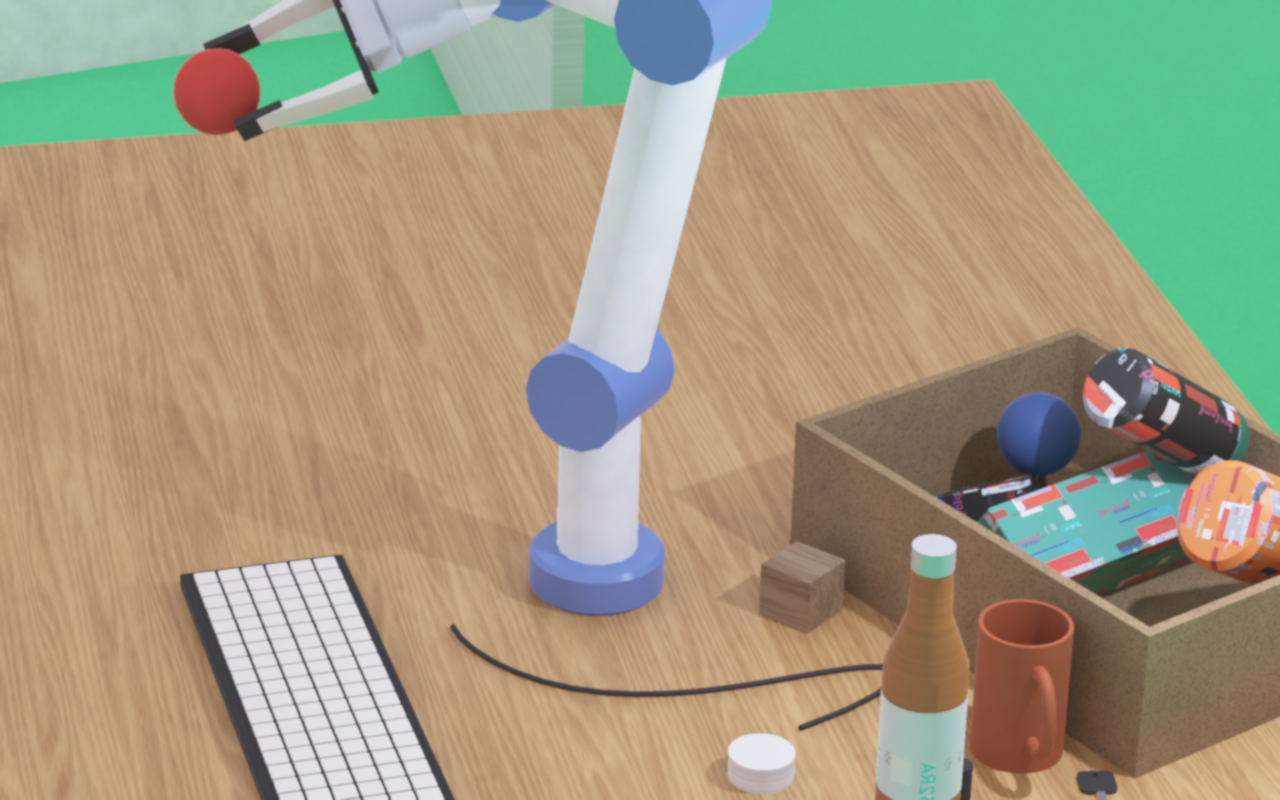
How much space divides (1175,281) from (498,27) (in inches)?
37.58

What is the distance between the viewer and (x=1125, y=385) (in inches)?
115.26

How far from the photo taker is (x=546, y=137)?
12.514ft

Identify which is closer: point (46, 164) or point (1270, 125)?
point (46, 164)

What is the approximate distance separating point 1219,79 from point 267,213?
2360 millimetres

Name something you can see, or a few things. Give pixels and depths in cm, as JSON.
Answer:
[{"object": "ball", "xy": [1038, 434], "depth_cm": 303.6}, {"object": "bottle", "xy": [924, 686], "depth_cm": 264.3}]

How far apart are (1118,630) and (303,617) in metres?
0.625

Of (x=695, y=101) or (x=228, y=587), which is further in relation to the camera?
(x=228, y=587)

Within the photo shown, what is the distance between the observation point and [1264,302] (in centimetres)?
497.8

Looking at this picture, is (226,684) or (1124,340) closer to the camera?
(226,684)

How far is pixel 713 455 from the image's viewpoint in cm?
322.7

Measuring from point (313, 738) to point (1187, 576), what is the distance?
2.395 feet

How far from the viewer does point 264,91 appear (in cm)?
552.4

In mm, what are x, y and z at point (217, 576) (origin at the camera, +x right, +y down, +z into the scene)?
(-329, 137, 3000)

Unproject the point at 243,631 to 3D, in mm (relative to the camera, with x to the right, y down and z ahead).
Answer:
(-300, 175, 2921)

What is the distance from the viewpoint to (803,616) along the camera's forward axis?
9.727 feet

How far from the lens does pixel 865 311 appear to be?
3.480 metres

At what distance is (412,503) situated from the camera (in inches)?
123.65
